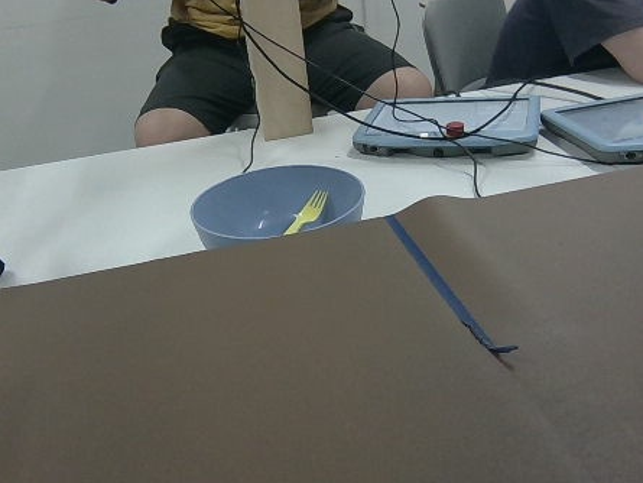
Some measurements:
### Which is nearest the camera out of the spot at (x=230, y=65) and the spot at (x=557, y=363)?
spot at (x=557, y=363)

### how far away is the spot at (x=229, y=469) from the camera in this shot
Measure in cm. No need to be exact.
40

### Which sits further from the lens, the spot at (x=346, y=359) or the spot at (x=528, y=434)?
spot at (x=346, y=359)

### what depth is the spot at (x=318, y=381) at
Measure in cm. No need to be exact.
46

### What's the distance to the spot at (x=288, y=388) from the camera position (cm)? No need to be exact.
46

